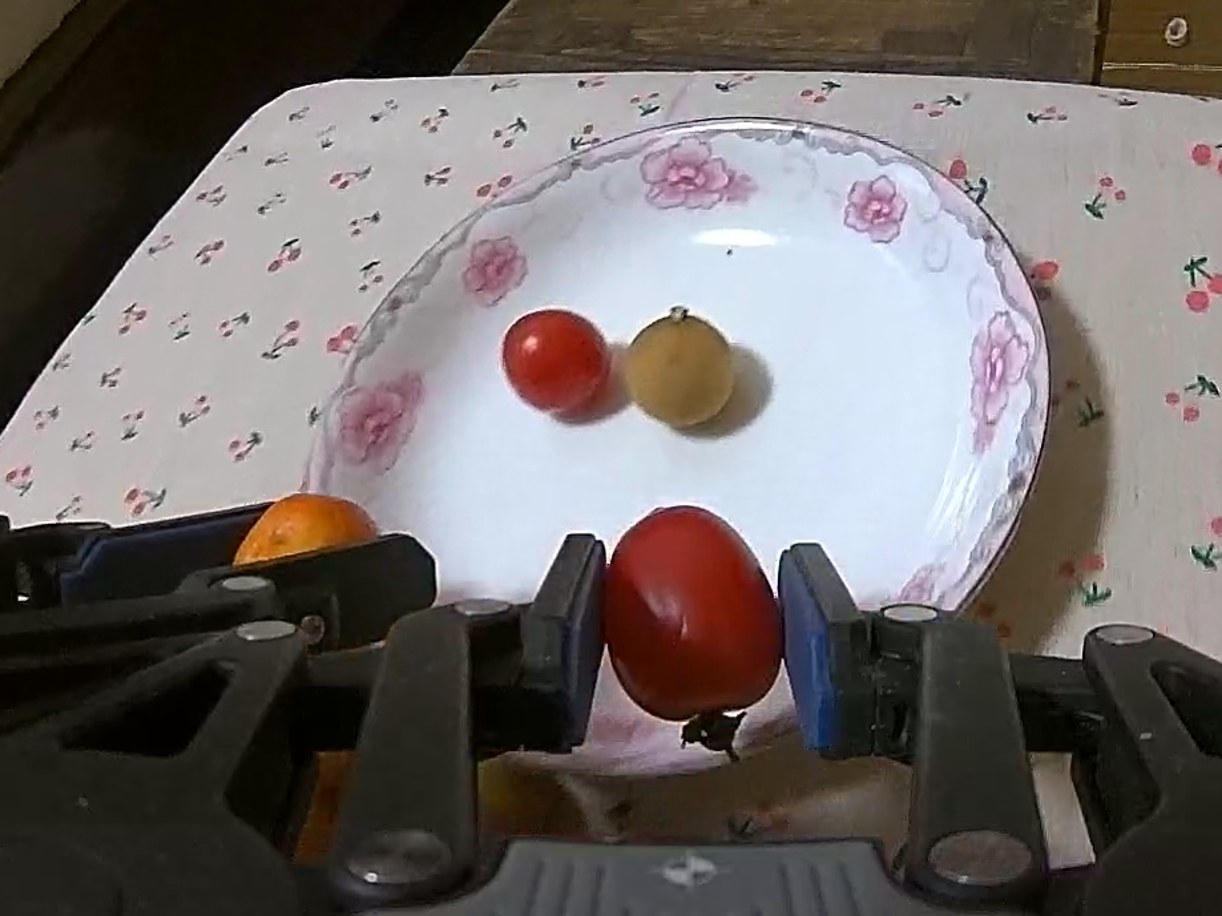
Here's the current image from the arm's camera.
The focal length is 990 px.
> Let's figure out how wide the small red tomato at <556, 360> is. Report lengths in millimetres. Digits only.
30
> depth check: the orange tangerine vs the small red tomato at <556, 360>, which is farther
small red tomato
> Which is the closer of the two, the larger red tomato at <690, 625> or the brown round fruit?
larger red tomato
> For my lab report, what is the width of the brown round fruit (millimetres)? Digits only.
30
